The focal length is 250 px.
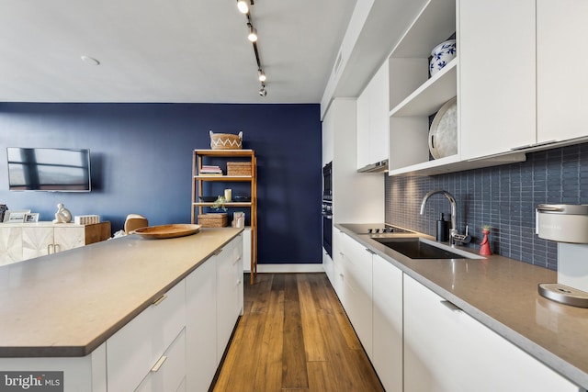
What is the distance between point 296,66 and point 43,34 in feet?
7.98

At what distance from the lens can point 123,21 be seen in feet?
7.08

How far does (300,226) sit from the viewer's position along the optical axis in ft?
13.0

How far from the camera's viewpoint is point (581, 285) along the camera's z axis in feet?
2.44

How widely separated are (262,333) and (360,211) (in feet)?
5.40

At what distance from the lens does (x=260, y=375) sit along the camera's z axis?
1653 mm

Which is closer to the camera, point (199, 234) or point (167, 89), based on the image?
point (199, 234)

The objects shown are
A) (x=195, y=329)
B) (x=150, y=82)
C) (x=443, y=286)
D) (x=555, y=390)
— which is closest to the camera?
(x=555, y=390)

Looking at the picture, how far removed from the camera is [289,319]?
2393mm

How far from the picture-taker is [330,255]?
3182 mm

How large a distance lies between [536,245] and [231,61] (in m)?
2.98

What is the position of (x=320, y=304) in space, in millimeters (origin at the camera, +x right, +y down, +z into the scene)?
(289, 1195, 2742)

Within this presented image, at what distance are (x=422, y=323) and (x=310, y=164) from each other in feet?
10.3

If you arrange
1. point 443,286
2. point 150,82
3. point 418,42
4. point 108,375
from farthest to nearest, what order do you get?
point 150,82
point 418,42
point 443,286
point 108,375

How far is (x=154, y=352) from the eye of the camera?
0.83 m

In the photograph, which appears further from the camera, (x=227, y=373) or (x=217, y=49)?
(x=217, y=49)

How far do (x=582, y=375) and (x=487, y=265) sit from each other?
76 cm

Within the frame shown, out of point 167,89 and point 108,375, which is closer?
point 108,375

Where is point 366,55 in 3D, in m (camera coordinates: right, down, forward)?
(0.59, -1.15, 2.04)

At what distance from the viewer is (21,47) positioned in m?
2.54

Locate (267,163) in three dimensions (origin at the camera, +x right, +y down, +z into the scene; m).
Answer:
(-0.42, -0.51, 3.95)

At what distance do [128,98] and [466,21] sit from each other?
4.33 m

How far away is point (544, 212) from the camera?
77 centimetres
